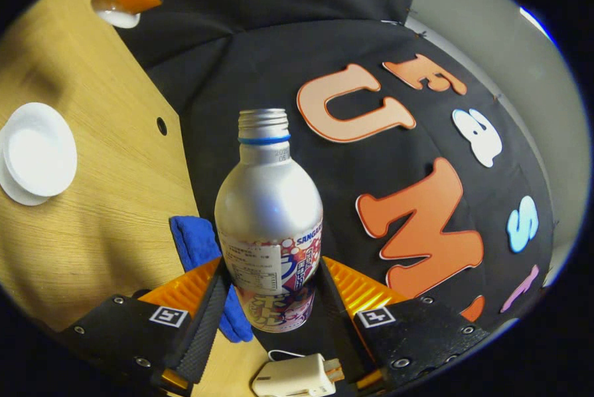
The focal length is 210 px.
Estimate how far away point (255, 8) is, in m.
0.509
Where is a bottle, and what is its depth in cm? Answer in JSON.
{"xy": [268, 208], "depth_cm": 9.2}
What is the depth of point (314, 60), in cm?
52.7
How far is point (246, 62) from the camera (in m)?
0.514
